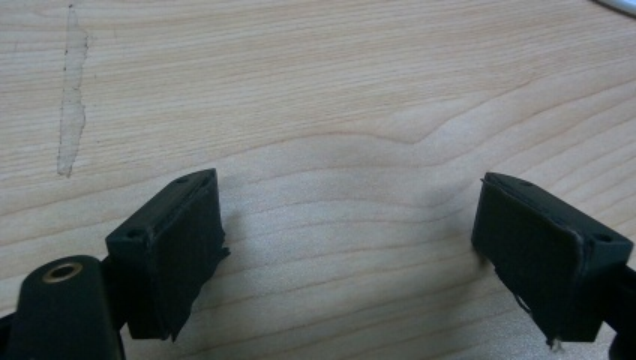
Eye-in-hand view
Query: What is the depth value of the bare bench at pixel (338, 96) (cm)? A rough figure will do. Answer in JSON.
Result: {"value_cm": 16}
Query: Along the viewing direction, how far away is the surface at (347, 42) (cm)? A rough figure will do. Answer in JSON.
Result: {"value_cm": 17}
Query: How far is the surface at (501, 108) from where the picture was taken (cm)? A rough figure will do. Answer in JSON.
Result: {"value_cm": 15}
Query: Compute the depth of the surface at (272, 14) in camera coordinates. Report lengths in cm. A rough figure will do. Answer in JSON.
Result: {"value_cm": 18}
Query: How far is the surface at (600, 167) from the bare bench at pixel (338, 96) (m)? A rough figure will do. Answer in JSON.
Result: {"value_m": 0.12}
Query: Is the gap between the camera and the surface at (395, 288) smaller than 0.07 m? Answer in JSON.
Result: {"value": false}
